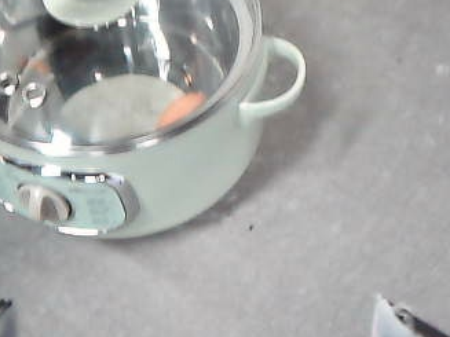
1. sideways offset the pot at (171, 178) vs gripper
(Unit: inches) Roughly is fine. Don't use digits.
left: one inch
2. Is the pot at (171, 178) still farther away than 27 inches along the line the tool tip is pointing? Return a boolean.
false
